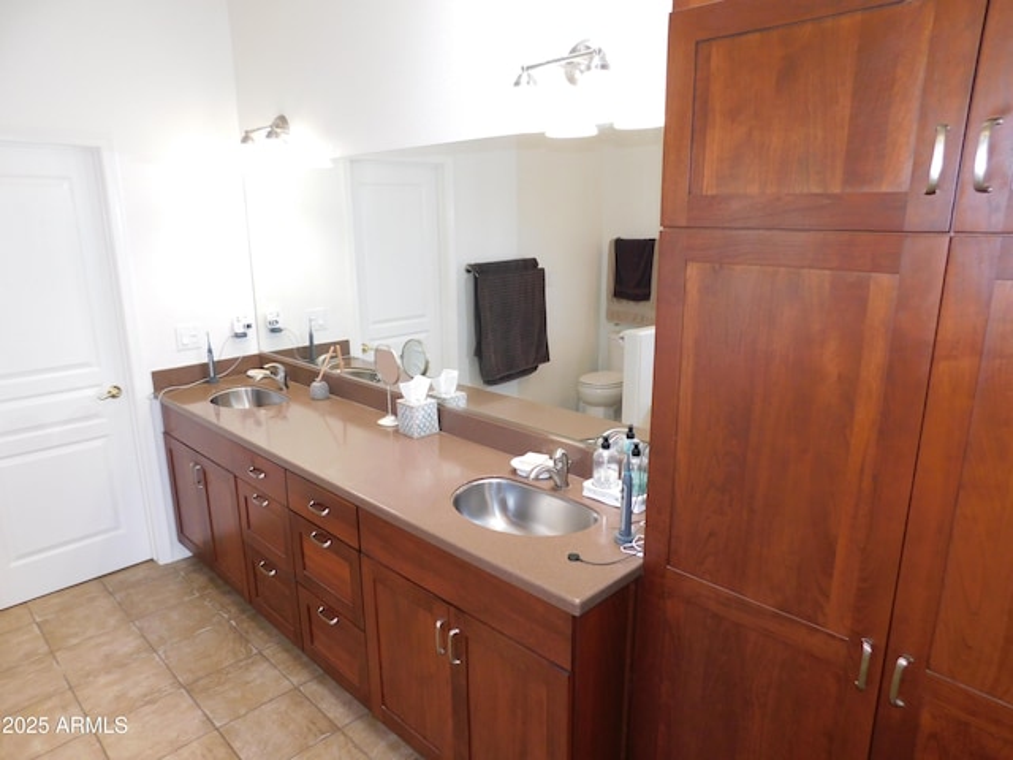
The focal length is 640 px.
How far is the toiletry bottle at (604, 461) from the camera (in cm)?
186.4
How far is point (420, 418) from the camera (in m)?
2.418
